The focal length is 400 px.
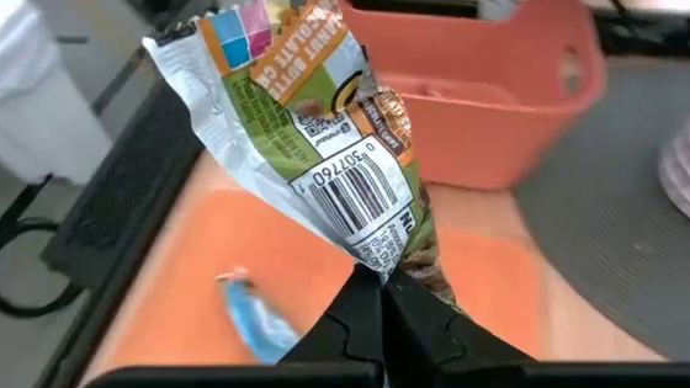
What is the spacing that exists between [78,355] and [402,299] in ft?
1.038

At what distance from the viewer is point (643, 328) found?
0.305 m

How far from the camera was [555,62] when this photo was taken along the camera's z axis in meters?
0.381

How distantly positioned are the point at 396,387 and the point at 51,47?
1494 mm

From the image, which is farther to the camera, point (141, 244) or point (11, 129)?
point (11, 129)

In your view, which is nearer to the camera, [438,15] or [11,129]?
[438,15]

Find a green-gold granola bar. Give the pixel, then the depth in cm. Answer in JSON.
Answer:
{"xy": [307, 116], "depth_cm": 8.8}

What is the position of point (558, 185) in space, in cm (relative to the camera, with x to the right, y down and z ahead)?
(20.4, -0.8, 38.5)

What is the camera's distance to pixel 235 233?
14.35 inches

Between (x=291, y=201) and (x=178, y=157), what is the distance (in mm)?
358

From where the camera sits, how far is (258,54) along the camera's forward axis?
0.085m

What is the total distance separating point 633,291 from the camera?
32.2cm

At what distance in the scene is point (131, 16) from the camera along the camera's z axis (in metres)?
2.183

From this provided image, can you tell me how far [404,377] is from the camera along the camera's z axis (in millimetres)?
77

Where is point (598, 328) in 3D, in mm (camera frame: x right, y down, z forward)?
(196, 104, 307)

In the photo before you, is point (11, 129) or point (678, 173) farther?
point (11, 129)

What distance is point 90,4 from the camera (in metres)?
2.275

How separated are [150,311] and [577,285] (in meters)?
0.353
